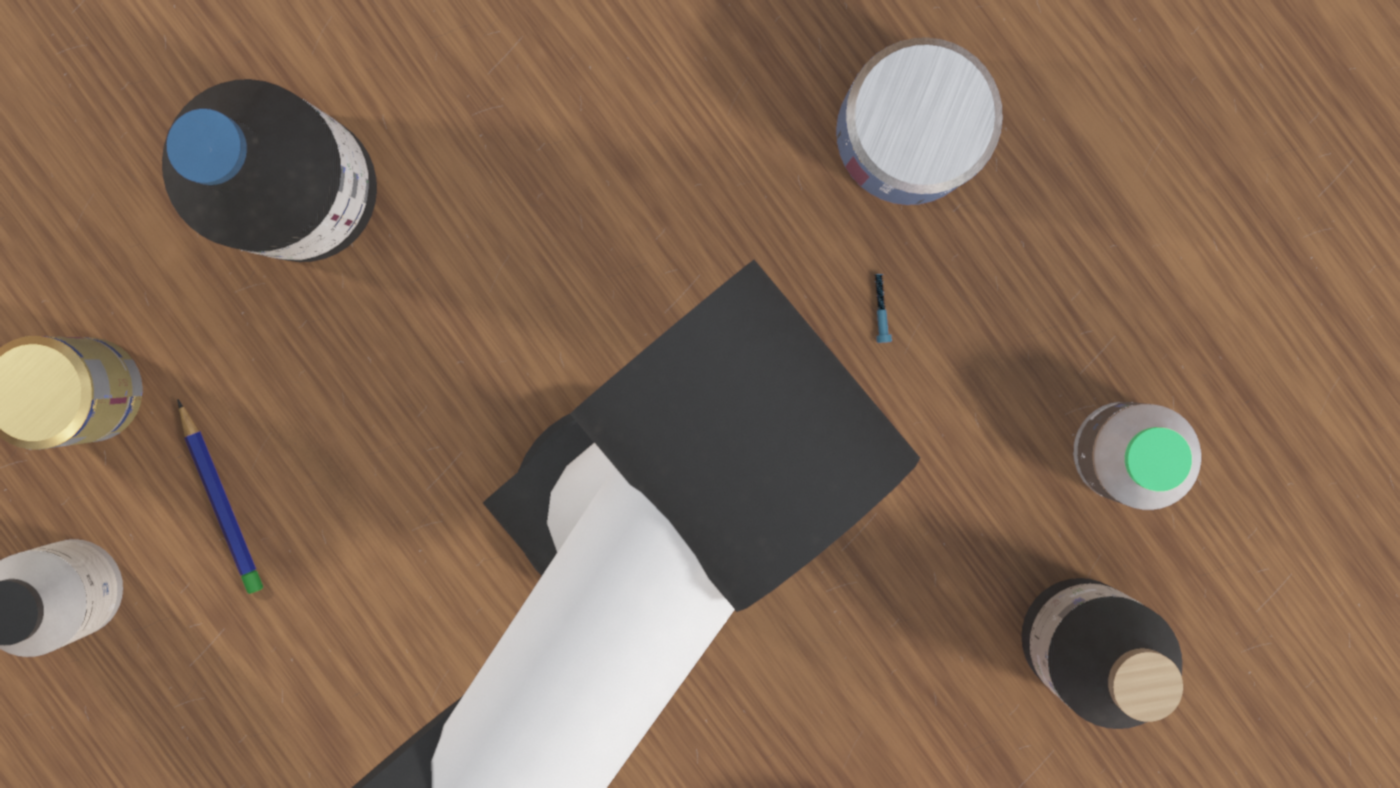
The depth of the can seen at (919, 121) is 140 centimetres.
A straight line from the can seen at (919, 121) to pixel (1208, 589) would be 30 centimetres long.
The camera's distance to the bolt seen at (881, 312) comes out to 150 centimetres.
The distance between the lens and the bottle seen at (56, 596) is 139 centimetres.
The range from the camera to pixel (970, 377) is 151 centimetres.
